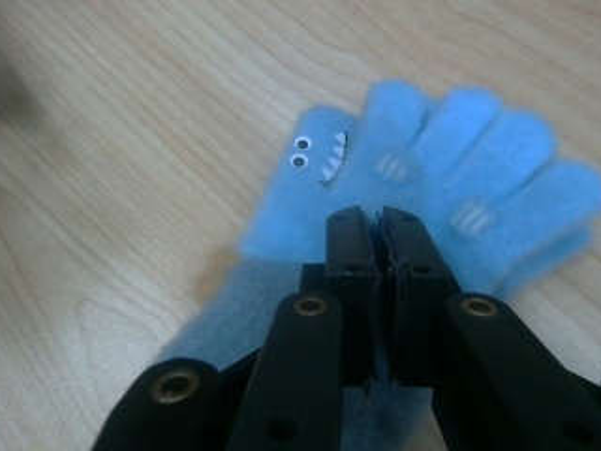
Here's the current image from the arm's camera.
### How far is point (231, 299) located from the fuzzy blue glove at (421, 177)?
Roughly 63 millimetres

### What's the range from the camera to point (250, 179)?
Roughly 143 millimetres

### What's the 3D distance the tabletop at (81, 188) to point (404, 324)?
Roughly 123 millimetres

